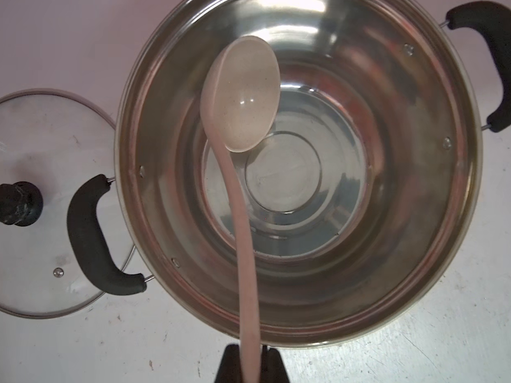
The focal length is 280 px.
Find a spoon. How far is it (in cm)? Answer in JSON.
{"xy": [240, 95], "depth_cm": 24.2}
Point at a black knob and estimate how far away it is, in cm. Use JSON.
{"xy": [15, 202], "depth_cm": 27.7}
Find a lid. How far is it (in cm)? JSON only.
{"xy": [35, 145], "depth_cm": 32.4}
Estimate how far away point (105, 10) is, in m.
0.322
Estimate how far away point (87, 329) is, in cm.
32.6
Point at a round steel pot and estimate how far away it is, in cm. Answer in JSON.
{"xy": [361, 176], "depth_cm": 31.6}
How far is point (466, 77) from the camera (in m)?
0.195
